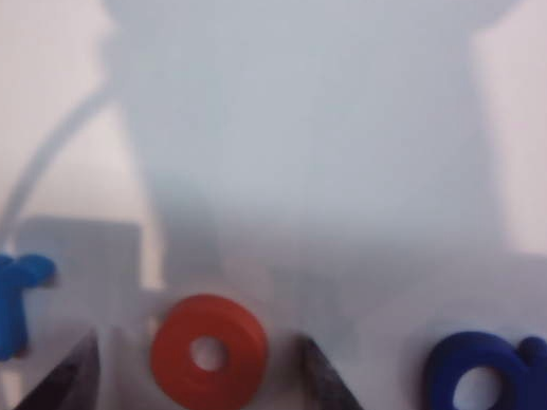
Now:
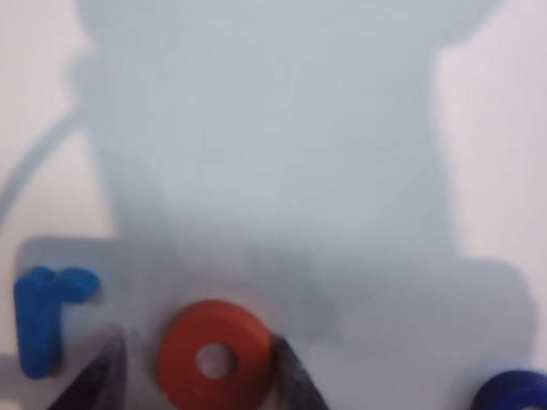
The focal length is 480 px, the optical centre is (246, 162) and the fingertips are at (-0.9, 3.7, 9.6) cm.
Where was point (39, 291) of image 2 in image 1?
out of view
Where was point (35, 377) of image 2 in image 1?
[0, 359]
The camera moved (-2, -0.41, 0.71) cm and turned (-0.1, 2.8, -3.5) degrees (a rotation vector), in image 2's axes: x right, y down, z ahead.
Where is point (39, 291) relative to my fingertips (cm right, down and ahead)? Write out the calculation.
Match in image 1: out of view, so can't triangulate
Depth ≈ 8.8 cm
Right of the camera = (x − centre x) × depth / focal length = (39 − 246) × 8.8 / 480 = -3.8 cm
Down from the camera = (y − centre y) × depth / focal length = (291 − 162) × 8.8 / 480 = 2.4 cm
From the fingertips = (right, down, depth) − fingertips = (-3.8, 2.4, 8.8) − (-0.9, 3.7, 9.6) = (-2.9, -1.3, -0.8) cm
Between the fingers? maybe
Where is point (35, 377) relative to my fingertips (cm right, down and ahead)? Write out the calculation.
Match in image 1: (0, 359)
Lens distortion: small
Without the rotation = (0, 359) rotated by (0.1, -2.8, 3.5) degrees = (-42, 347)
Parallax in x = -42 − 35 = -77 px
Pixels from centre = -42 − 246 = -288 px
Depth = (focal length × move right − pixels from centre × move ahead) / parallax = (480 × (-2) − (-288) × 0.71) / (-77) = (-960 − (-204.48)) / (-77) = -755.52 / (-77) = 9.8 cm
Right of the camera = (x − centre x) × depth / focal length = (35 − 246) × 9.8 / 480 = -4.3 cm
Down from the camera = (y − centre y) × depth / focal length = (377 − 162) × 9.8 / 480 = 4.4 cm
From the fingertips = (right, down, depth) − fingertips = (-4.3, 4.4, 9.8) − (-0.9, 3.7, 9.6) = (-3.4, 0.7, 0.2) cm
Between the fingers? maybe
